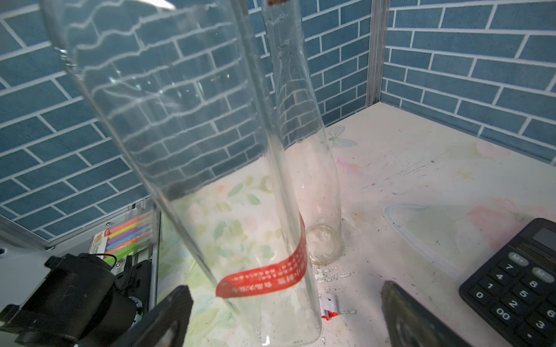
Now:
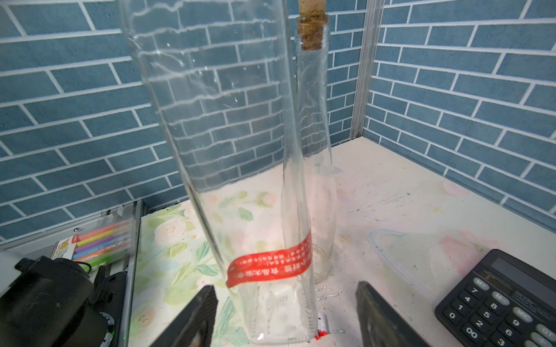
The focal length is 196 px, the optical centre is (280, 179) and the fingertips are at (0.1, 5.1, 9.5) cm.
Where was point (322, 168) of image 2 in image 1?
[321, 147]
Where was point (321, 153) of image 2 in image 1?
[315, 134]
